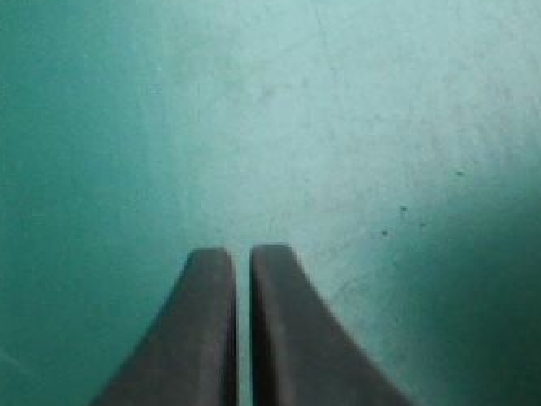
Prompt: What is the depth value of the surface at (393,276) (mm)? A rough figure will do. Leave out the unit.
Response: 348

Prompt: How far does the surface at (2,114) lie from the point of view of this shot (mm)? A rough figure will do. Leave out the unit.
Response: 335

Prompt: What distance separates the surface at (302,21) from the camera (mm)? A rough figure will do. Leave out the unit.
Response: 353

